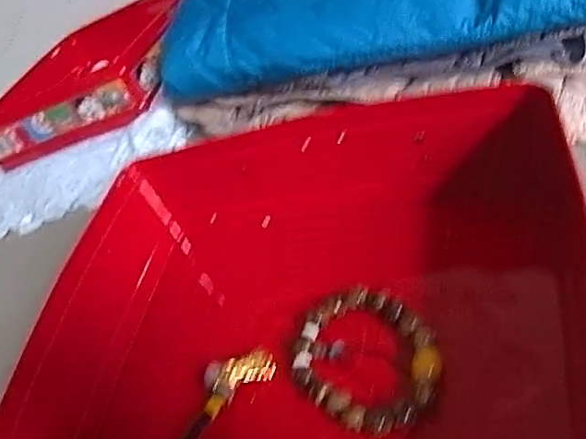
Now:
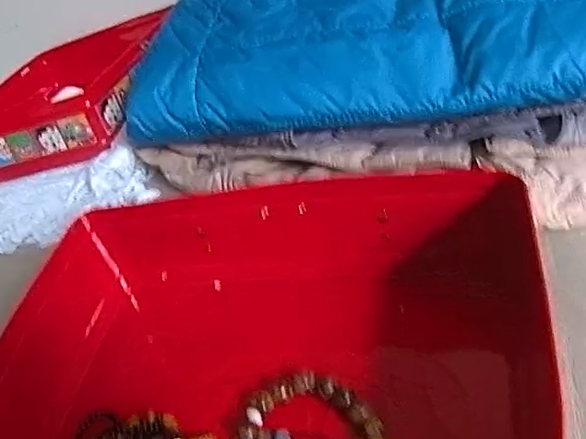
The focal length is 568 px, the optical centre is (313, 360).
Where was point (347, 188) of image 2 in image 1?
[382, 114]
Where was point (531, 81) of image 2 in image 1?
[550, 5]
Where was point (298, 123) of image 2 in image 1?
[331, 64]
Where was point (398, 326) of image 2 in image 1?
[443, 242]
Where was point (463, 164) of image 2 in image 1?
[492, 84]
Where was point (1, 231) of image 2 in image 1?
[48, 200]
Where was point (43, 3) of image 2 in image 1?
out of view
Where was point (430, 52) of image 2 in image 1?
out of view
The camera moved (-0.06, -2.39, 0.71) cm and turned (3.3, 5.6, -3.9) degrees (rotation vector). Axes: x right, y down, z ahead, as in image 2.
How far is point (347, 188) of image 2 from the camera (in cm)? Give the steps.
In image 1: (382, 114)
Lens distortion: too large to triangulate
Estimated depth ≈ 27.2 cm
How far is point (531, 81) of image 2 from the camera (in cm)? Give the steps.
In image 1: (550, 5)
Lens distortion: too large to triangulate
Estimated depth ≈ 28.7 cm
